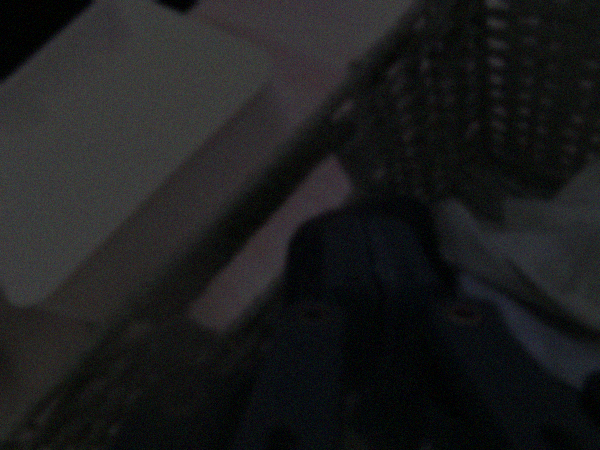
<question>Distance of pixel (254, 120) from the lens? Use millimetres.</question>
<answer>238</answer>
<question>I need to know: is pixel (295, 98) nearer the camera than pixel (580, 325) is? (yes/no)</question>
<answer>no</answer>
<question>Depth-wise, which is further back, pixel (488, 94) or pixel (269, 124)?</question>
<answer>pixel (269, 124)</answer>
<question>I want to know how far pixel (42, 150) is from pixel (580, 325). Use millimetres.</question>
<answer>434</answer>
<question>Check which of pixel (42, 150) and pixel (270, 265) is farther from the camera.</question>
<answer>pixel (42, 150)</answer>
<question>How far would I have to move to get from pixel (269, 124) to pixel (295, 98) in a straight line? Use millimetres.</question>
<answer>99</answer>
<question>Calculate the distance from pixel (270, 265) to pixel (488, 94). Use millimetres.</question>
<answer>157</answer>
